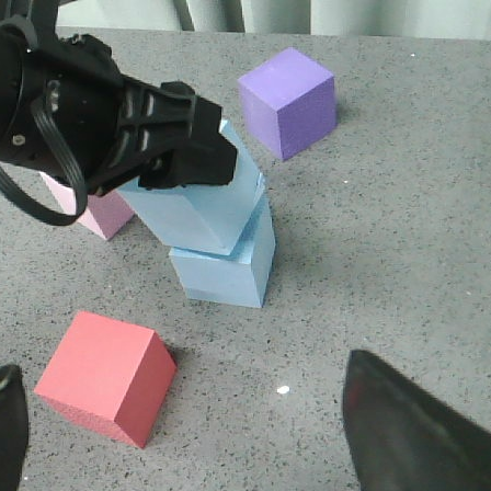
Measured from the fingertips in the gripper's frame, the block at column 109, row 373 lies 4.8 cm to the left, 11.8 cm down and 18.9 cm forward.
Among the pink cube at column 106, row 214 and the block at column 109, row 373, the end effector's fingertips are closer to the block.
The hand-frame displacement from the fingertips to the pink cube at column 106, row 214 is 6.8 cm to the left, 6.2 cm down and 34.5 cm forward.
